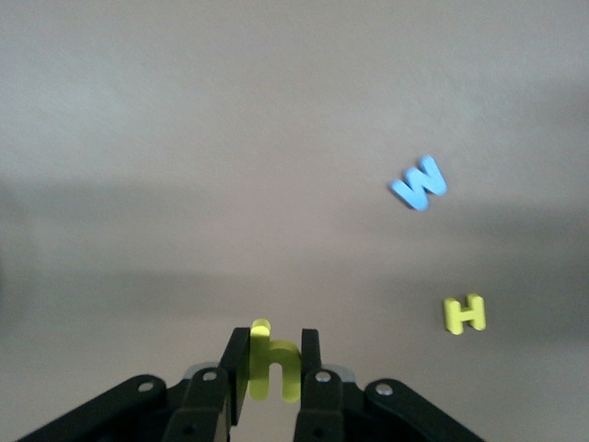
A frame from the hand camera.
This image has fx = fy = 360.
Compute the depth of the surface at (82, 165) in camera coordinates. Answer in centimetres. 27.8 centimetres
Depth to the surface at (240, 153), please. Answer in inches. 11.1 inches
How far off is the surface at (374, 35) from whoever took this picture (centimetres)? 26.9 centimetres
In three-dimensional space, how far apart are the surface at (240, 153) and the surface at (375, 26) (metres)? 0.141 metres
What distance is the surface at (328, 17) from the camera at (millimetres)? 266 millimetres
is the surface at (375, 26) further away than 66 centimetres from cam No
